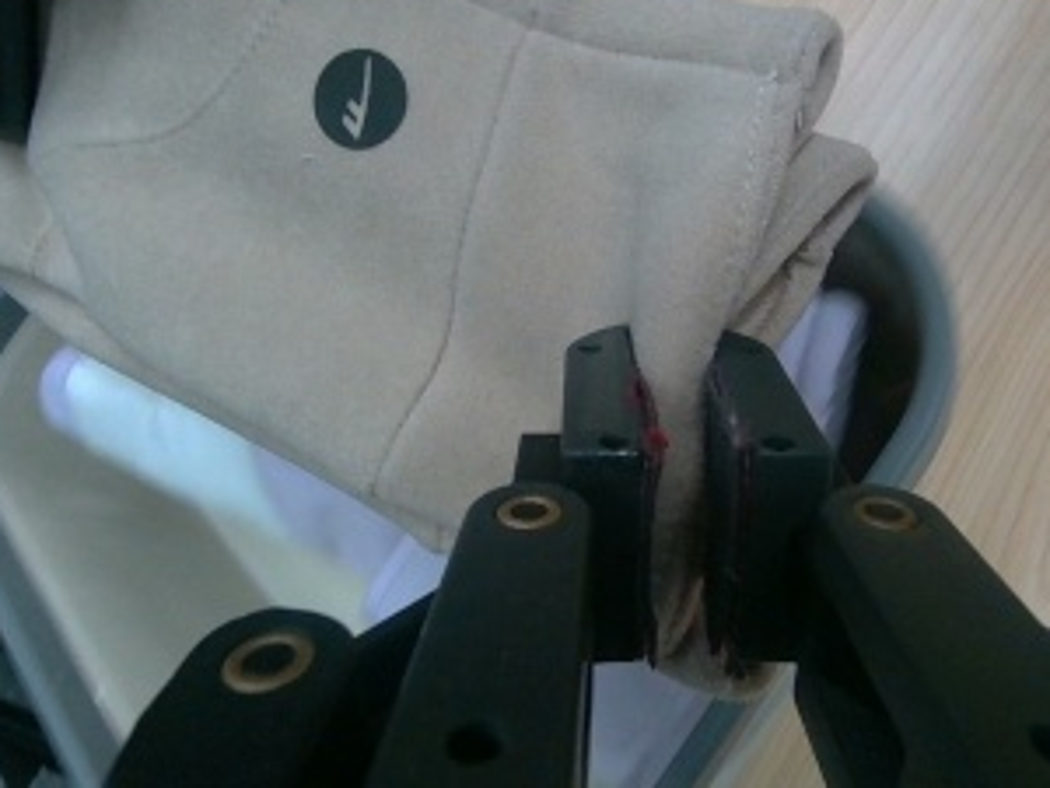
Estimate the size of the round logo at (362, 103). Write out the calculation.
Physical size ≈ 2.0 cm
Endpoints: (362, 50), (362, 148)
Size in the image = 148 - 50 = 98 px
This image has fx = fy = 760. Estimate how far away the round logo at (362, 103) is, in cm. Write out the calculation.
Distance = focal length · physical size / size in the image = 760 · 2.0 / 98 = 15.5 cm
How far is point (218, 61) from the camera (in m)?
0.164
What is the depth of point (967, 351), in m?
0.202
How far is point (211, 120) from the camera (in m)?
0.165
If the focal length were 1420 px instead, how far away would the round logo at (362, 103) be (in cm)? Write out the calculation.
Distance = focal length · physical size / size in the image = 1420 · 2.0 / 98 = 29.0 cm
